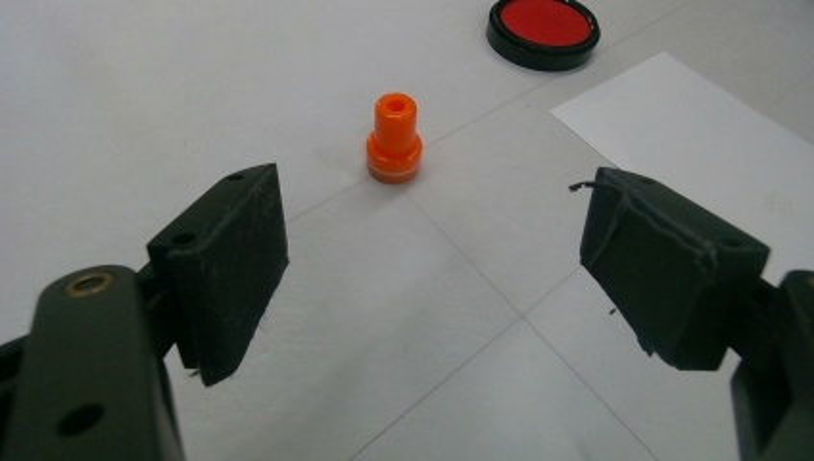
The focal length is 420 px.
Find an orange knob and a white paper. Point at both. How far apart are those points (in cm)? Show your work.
Orange knob: at (394, 141), depth ≈ 17.9 cm
White paper: at (670, 129), depth ≈ 22.6 cm
Offset in the image plane ≈ 15.1 cm
Depth offset = 22.6 - 17.9 = 4.7 cm
Straight-line distance = sqrt(offset in the image plane^2 + depth offset^2) = sqrt(15.1^2 + 4.7^2) = 15.8 cm
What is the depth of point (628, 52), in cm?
26.4
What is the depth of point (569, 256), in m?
0.180
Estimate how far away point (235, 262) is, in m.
0.083
